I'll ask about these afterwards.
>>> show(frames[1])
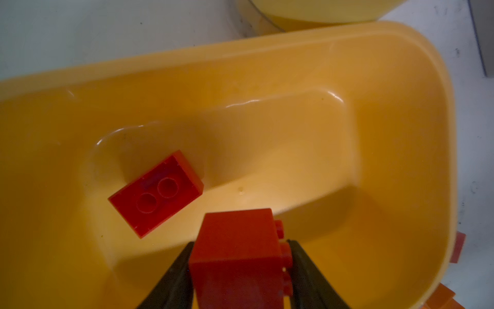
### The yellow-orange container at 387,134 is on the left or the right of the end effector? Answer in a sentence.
The yellow-orange container at 387,134 lies to the gripper's right.

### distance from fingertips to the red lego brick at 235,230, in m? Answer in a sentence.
From the fingertips, the distance to the red lego brick at 235,230 comes to 0.018 metres.

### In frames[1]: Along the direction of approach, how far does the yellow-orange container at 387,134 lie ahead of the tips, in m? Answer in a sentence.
The forward distance from the fingertips along the approach axis to the yellow-orange container at 387,134 is 0.059 metres.

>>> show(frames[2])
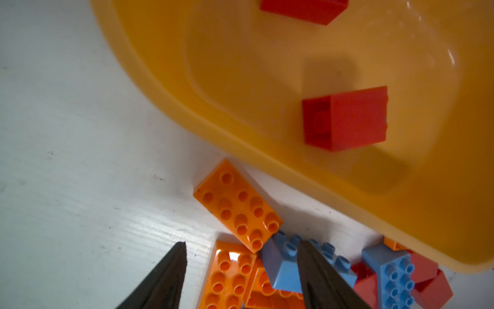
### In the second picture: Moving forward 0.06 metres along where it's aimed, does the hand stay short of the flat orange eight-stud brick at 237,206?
no

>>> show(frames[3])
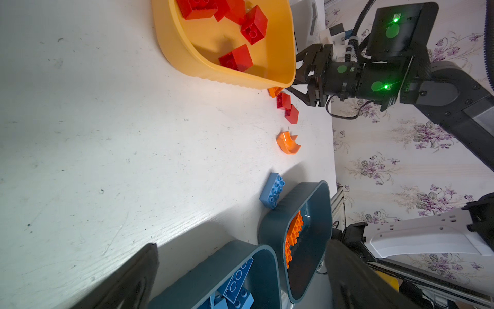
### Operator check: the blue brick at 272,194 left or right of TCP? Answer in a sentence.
The blue brick at 272,194 is positioned to the gripper's right.

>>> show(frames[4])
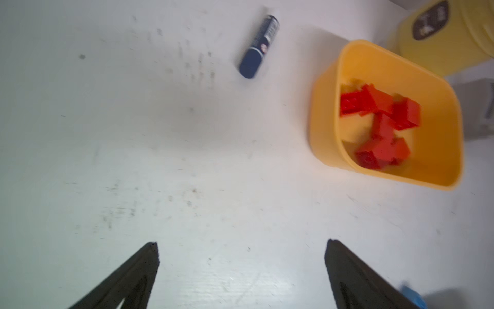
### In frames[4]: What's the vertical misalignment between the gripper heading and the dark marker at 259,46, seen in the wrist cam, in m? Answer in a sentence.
To bring the jaws onto the dark marker at 259,46 vertically in the wrist view, the gripper should travel 0.102 metres up.

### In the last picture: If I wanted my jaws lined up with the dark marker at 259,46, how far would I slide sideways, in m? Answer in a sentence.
Relative to the jaws, the side-to-side position of the dark marker at 259,46 is 0.022 metres to the right.

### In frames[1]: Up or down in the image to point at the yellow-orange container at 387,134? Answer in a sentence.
To face the yellow-orange container at 387,134 head-on, the arm should shift in its camera frame up.

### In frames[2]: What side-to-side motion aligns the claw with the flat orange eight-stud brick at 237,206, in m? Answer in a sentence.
The lateral offset of the flat orange eight-stud brick at 237,206 from the gripper fingertips is 0.003 metres to the left.

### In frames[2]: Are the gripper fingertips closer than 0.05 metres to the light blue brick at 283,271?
yes

